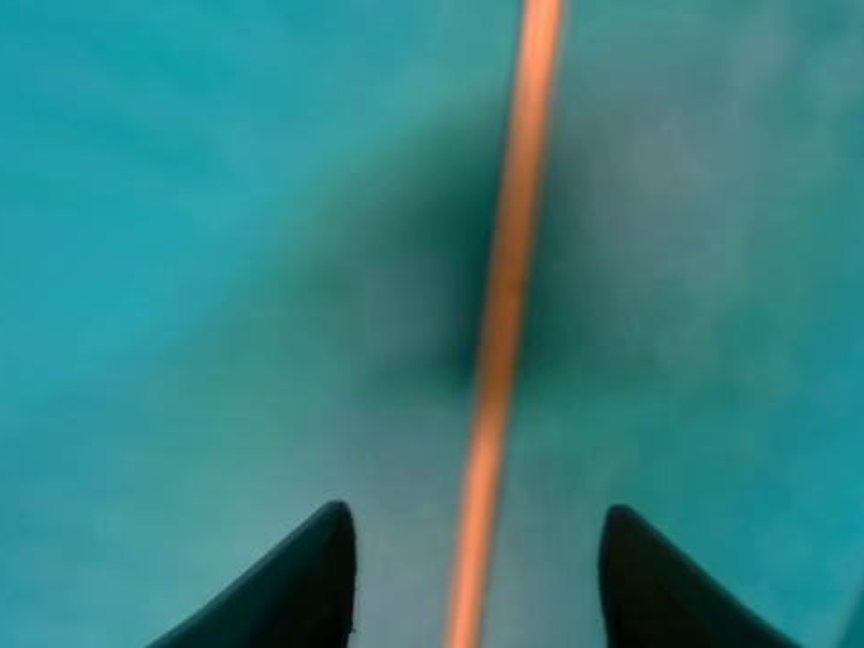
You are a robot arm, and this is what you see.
Determine if the end effector, advanced 20 millimetres along its pointing direction, would still be short of the thin wooden chopstick @ <499, 324>. Write 1 for yes and 0 for no.
1
left/right distance from the fingertips to the thin wooden chopstick @ <499, 324>
(in mm) Use a full sentence.
The left/right gap between the gripper fingers and the thin wooden chopstick @ <499, 324> measures 5 millimetres right.
